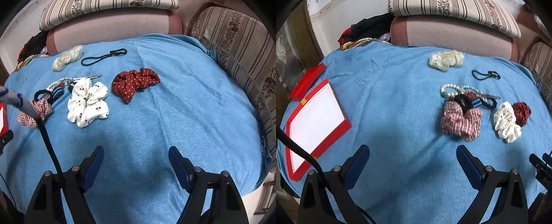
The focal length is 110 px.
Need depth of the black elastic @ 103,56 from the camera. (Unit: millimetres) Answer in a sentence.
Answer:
From the viewpoint of this photo, the black elastic @ 103,56 is 268 mm away.
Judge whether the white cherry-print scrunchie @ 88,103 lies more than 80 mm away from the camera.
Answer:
Yes.
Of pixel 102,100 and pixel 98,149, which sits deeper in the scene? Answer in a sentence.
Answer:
Of pixel 102,100 and pixel 98,149, the one farther from the camera is pixel 102,100.
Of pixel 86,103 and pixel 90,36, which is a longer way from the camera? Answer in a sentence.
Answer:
Between pixel 86,103 and pixel 90,36, the object deeper in the scene is pixel 90,36.
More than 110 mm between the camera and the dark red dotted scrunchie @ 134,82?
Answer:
Yes.
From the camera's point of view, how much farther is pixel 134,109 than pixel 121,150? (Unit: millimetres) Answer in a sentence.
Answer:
From the camera, pixel 134,109 is more distant than pixel 121,150 by 35 mm.
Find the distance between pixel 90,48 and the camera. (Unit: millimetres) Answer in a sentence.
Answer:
Pixel 90,48 sits 312 mm from the camera.
